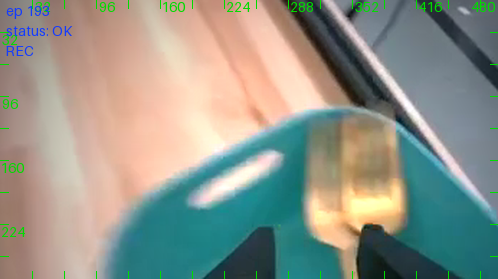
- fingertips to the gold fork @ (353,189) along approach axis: 3.9 in
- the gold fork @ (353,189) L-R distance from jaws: right 0.9 in
